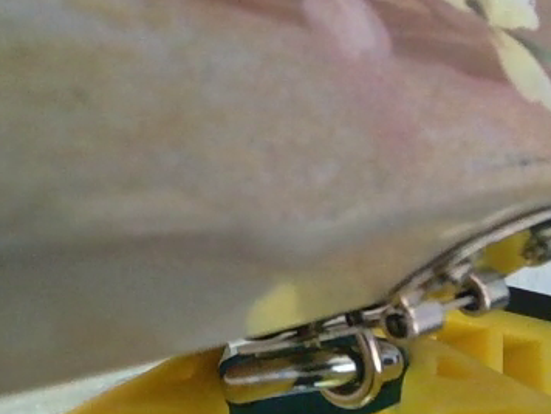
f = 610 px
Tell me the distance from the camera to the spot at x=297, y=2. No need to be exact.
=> About 0.06 m.
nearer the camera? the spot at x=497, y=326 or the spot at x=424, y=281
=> The spot at x=424, y=281.
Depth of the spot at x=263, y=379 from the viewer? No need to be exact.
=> About 0.08 m.
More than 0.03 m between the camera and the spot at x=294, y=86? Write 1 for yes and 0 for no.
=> 1
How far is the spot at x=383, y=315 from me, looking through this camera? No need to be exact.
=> About 0.07 m.
